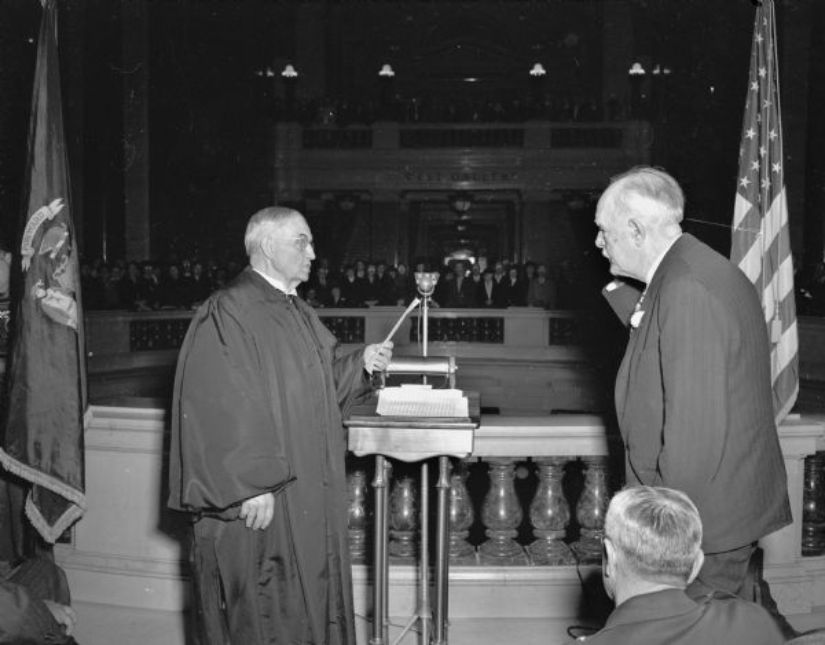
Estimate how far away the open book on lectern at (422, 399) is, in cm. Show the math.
Endpoints: (377, 400), (468, 402)
Physical size: about 36.2 cm
Apparent size = sqrt((468 - 377)^2 + (402 - 400)^2) = 91 px
Focal length: about 840 px
Distance = focal length * physical size / apparent size = 840 * 36.2 / 91 = 334.2 cm
